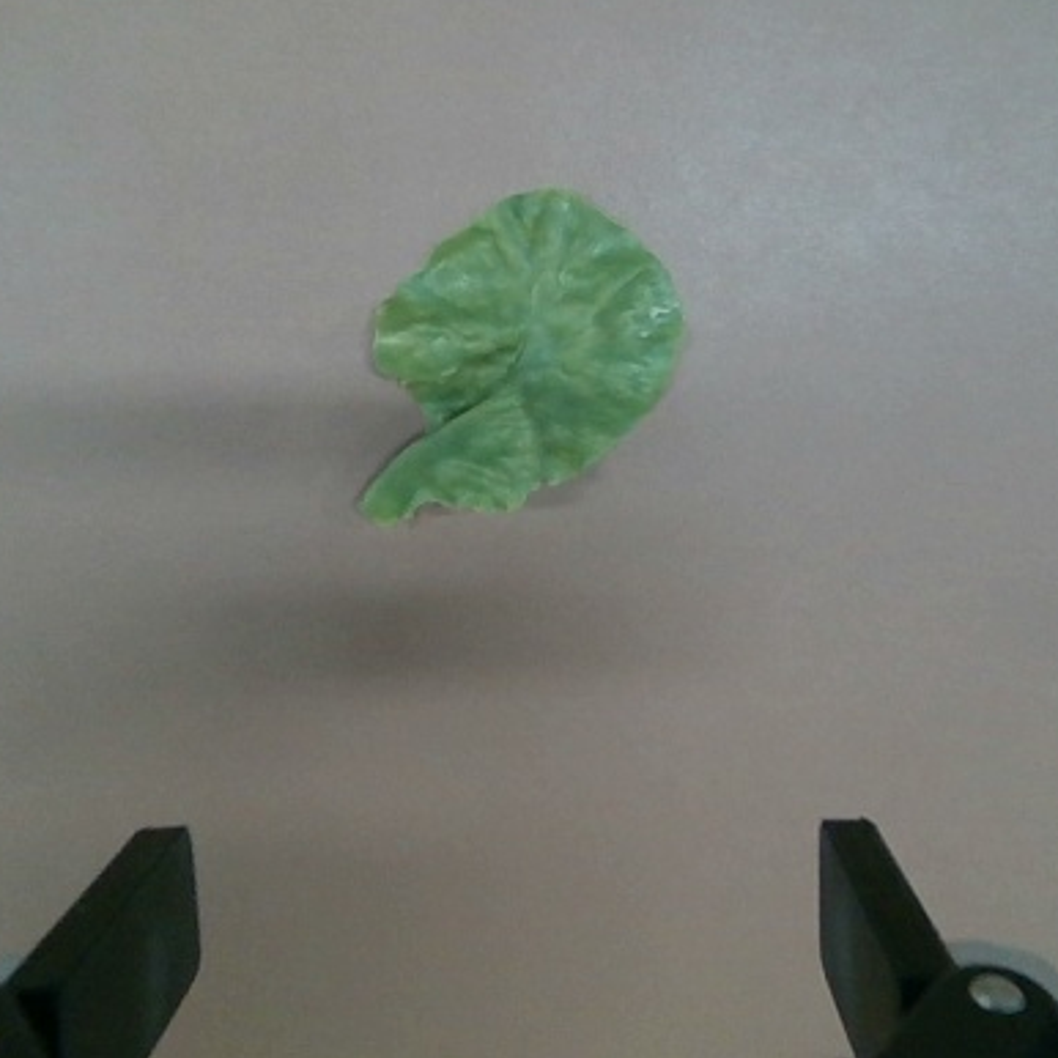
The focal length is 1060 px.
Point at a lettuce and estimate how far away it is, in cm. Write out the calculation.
Pixel: (524, 349)
Endpoints: (362, 510), (635, 237)
Span in the image = √((635 − 362)² + (510 − 237)²) = 386 px
Physical span ≈ 14.9 cm
Depth = focal length × physical span / span in the image = 1060 × 14.9 / 386 = 40.9 cm
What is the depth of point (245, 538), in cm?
42.1
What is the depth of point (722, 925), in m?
0.438
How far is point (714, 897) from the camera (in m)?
0.437
